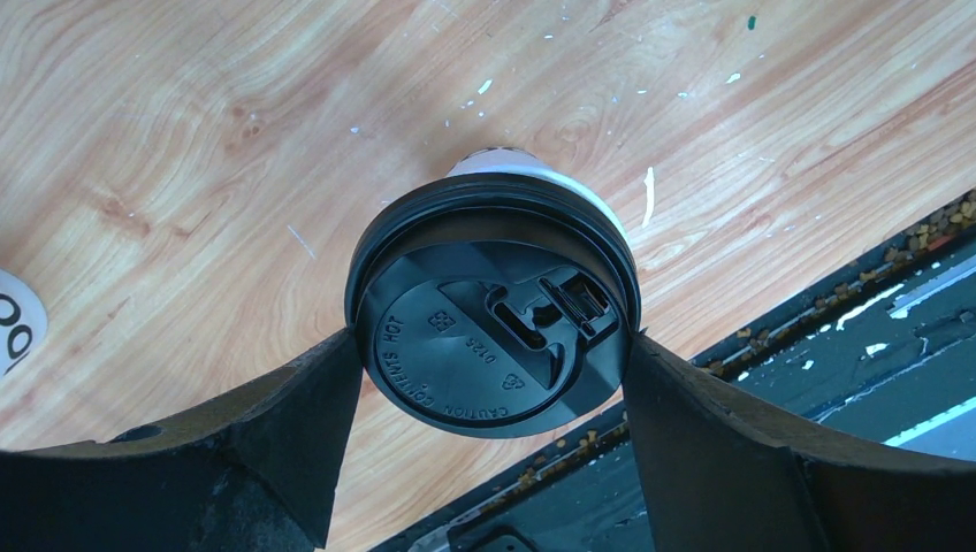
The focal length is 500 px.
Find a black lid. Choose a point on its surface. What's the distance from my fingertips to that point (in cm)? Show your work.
Where the fingertips would meet: pixel (492, 339), depth ≈ 14.9 cm
Black lid: pixel (493, 293), depth ≈ 12.8 cm
Ahead = object depth − fingertip depth = 12.8 − 14.9 = -2.1 cm
Right of the fingertips ≈ 0.0 cm
Down from the fingertips ≈ -1.4 cm
Total distance = √(ahead² + right² + down²) = √((-2.1)² + 0.0² + (-1.4)²) = 2.5 cm
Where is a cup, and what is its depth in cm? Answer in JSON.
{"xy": [22, 307], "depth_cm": 27.7}
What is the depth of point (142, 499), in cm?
5.4
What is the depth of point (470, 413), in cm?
14.9
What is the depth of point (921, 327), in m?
0.32
